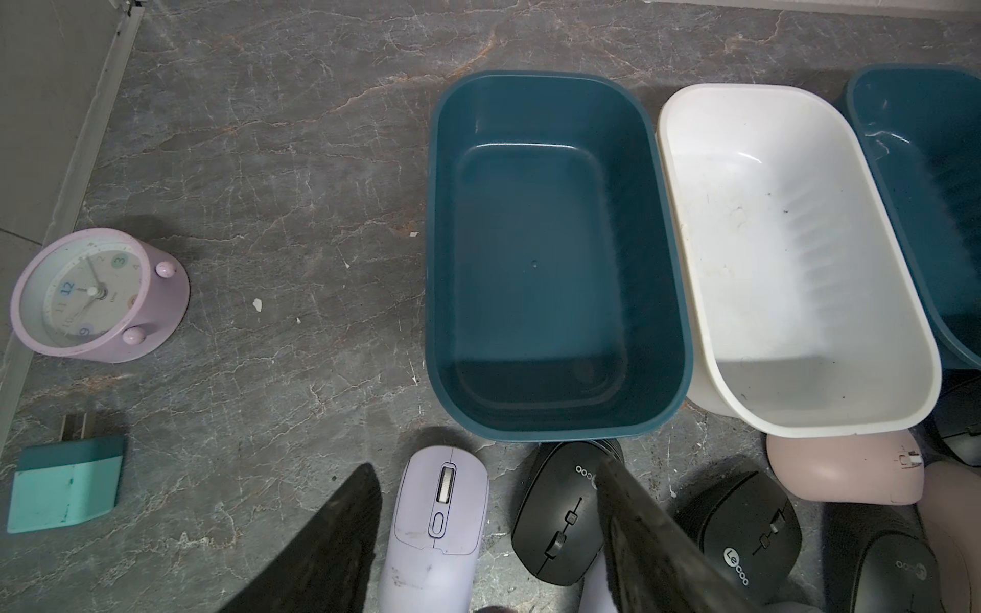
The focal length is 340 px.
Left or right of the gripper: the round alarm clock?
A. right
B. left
B.

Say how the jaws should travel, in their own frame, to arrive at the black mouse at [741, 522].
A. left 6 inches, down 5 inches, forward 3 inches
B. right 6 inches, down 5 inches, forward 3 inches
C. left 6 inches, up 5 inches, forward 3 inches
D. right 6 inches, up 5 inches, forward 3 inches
B.

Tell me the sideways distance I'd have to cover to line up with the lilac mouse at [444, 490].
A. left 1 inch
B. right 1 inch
A.

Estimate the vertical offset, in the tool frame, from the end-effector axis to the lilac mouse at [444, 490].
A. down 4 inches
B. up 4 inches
A.

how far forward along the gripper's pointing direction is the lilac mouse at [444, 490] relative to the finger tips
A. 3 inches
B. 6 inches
A.

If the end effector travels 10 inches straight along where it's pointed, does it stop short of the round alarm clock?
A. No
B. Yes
A.

